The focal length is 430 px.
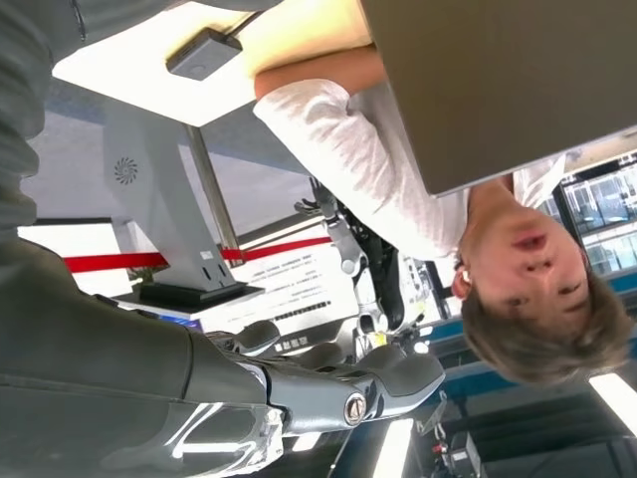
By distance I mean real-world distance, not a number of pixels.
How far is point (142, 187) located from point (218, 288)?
16.58 inches

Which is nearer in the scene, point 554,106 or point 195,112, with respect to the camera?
point 554,106

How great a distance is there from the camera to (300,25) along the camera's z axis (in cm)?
49.5

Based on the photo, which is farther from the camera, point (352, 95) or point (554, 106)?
point (352, 95)

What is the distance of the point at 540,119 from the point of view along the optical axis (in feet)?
0.833

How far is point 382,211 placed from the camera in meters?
0.595

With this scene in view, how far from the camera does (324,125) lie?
22.13 inches

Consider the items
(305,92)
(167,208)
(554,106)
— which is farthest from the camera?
(167,208)

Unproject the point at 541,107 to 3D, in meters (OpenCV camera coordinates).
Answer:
(0.135, -0.080, 0.256)

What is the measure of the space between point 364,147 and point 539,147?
0.334 meters

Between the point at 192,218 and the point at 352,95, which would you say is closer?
the point at 352,95

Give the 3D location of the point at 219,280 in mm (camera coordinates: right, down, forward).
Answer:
(-328, 138, 1428)

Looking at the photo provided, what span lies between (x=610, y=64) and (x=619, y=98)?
0.023 metres

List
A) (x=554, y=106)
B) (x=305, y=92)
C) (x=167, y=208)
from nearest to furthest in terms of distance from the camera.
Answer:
(x=554, y=106), (x=305, y=92), (x=167, y=208)

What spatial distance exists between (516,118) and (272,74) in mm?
381

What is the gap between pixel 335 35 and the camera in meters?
0.543

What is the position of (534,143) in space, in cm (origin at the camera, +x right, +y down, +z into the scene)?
(12.8, -5.6, 25.2)

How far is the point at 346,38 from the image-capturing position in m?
0.558

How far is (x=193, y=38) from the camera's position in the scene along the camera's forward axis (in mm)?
451

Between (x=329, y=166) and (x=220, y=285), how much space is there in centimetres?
93.2

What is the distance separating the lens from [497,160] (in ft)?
0.841

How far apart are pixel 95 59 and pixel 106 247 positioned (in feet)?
11.073

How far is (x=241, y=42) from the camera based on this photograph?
0.488 meters
